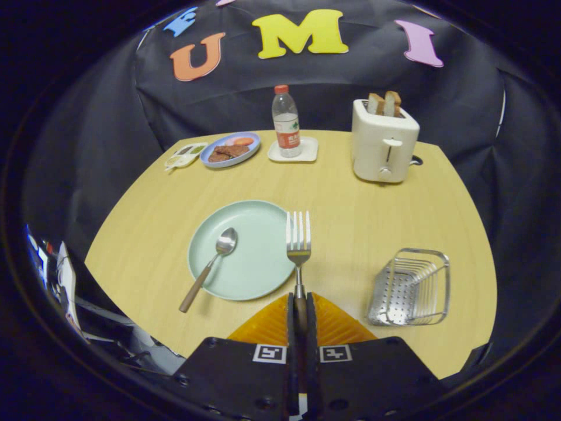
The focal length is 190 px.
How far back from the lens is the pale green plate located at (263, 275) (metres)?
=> Roughly 0.279 metres
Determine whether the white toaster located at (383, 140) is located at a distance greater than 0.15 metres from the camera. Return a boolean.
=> True
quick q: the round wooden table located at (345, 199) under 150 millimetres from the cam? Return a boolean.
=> False
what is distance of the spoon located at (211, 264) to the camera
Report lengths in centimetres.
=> Roughly 28.7 centimetres
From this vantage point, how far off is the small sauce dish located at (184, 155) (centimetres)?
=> Roughly 60.3 centimetres
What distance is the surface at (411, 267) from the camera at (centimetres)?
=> Roughly 22.1 centimetres
